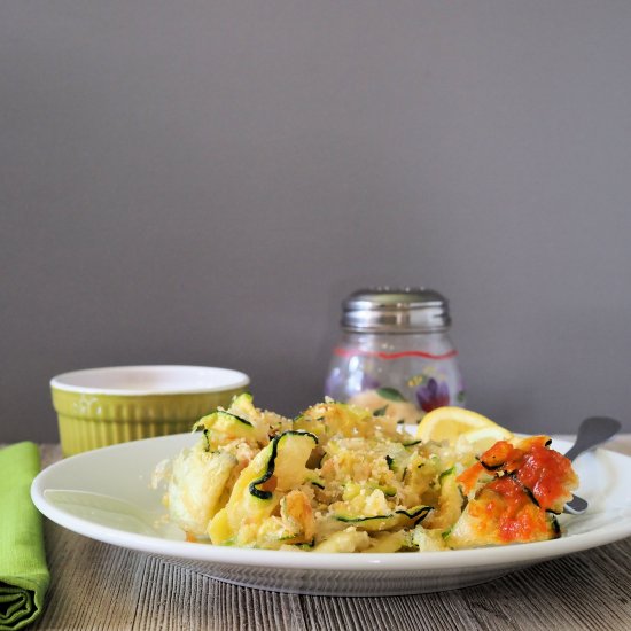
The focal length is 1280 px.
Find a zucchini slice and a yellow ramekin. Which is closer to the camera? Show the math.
Zucchini slice: pixel (263, 488), depth ≈ 50.5 cm
Yellow ramekin: pixel (138, 400), depth ≈ 67.8 cm
Compare the depths: 50.5 < 67.8
Closer: zucchini slice
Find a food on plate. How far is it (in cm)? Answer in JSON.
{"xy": [364, 480], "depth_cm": 52.4}
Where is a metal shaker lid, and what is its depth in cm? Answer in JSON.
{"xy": [396, 310], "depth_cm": 75.8}
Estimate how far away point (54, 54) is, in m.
0.816
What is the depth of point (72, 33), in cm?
81.7
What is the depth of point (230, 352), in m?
0.845
